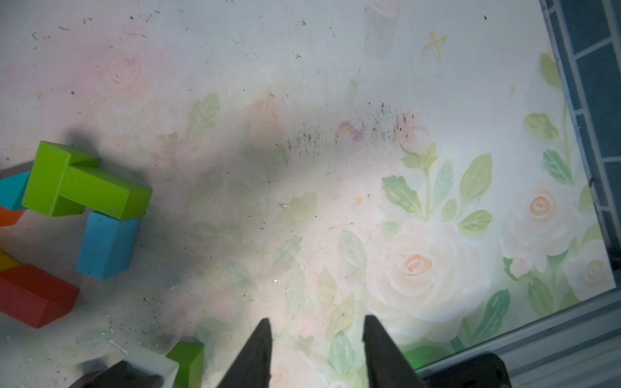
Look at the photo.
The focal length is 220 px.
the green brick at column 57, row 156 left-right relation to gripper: left
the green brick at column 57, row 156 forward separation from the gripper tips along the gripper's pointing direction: 13.5 centimeters
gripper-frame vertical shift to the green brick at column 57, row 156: up by 2.9 centimeters
